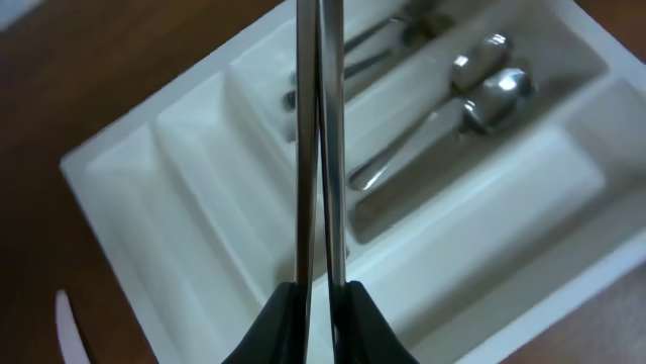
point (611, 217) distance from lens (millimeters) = 253
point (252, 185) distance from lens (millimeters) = 319
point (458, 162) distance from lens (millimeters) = 294
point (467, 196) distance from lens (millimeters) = 283
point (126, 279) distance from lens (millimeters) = 272
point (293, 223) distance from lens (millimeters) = 307
